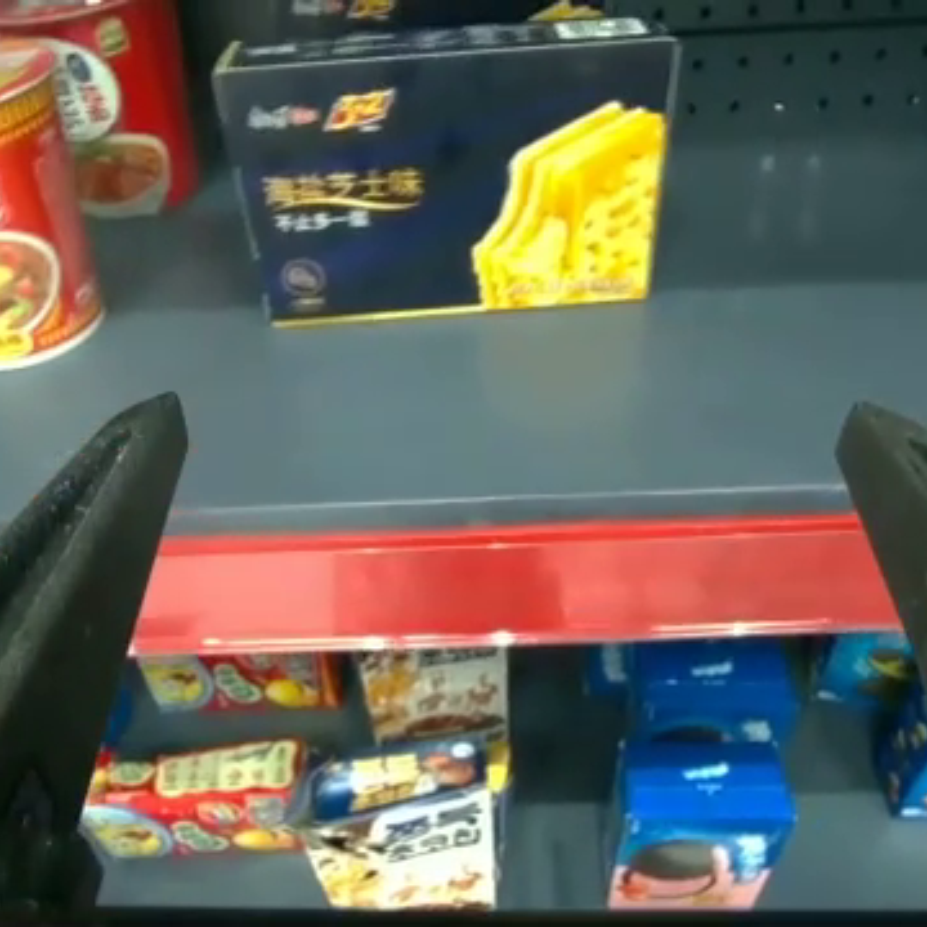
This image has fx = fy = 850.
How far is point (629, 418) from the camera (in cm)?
28.8
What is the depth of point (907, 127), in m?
0.454
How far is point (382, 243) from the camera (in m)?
0.310
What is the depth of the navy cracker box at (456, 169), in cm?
29.6
